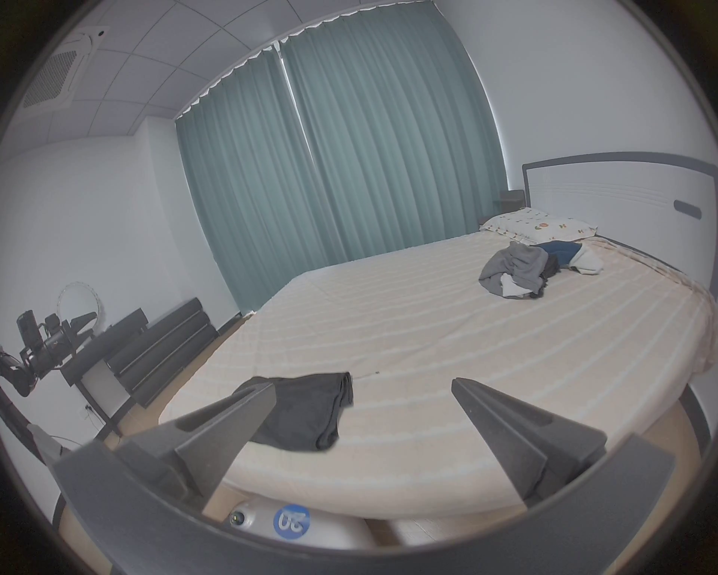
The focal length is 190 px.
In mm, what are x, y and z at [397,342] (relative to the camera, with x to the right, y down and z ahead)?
(106, 149, 514)

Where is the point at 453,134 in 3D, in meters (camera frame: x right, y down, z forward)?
(0.810, -1.309, 1.277)

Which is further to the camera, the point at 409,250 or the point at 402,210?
the point at 402,210

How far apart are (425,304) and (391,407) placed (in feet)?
1.286

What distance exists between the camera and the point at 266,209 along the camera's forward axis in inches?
70.77

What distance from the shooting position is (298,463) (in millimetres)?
267

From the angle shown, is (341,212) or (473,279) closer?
(473,279)

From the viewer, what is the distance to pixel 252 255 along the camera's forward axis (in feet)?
6.691

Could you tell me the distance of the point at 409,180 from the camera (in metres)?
1.510

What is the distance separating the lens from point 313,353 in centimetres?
57.4

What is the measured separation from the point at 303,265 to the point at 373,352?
1.671m

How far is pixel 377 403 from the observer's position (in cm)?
35.7

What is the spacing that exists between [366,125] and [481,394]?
1.921m

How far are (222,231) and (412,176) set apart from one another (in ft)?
7.026

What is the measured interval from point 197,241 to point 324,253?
5.280 ft

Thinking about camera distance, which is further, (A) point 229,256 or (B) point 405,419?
(A) point 229,256

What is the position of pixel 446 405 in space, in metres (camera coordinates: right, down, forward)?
(0.162, 0.216, 0.307)

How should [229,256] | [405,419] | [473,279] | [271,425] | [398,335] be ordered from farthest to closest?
[229,256] > [473,279] > [398,335] > [271,425] > [405,419]

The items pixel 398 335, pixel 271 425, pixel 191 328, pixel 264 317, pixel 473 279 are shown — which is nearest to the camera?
pixel 271 425

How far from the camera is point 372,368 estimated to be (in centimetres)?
45.1

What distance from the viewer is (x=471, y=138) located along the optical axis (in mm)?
1266

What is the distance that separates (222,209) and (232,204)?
0.168m

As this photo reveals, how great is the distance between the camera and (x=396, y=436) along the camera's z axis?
0.923 ft
